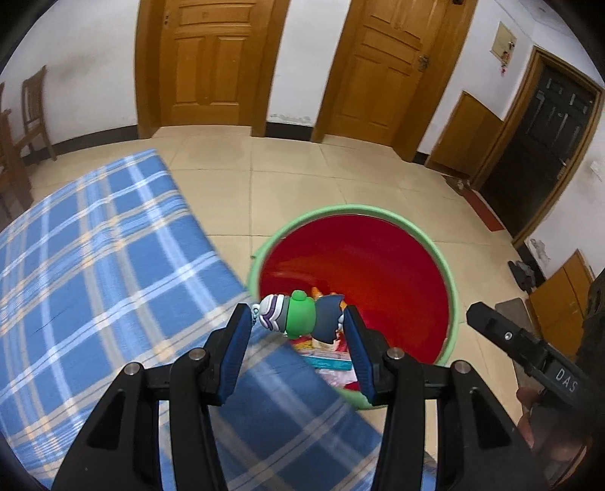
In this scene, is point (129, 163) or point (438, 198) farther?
point (438, 198)

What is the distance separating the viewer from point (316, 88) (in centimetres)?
130.0

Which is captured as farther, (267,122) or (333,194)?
(267,122)

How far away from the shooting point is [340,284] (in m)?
0.42

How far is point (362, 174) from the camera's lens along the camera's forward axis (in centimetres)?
147.5

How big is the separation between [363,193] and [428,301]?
45.27 inches

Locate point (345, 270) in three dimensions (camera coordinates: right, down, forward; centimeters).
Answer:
(7.6, 3.5, 38.8)

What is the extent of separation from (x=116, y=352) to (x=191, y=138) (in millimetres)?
1656

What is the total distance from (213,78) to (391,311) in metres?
1.81

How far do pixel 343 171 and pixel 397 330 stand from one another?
127.9cm

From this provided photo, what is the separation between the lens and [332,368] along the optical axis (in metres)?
0.35

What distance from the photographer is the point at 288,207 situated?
43.29 inches

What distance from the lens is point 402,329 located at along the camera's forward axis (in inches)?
12.79

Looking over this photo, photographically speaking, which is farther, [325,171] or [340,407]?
[325,171]

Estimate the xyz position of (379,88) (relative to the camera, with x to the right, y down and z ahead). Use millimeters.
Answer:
(657, -1339, 1497)

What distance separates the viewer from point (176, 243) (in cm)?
18.7

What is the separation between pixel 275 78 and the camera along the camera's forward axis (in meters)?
1.20
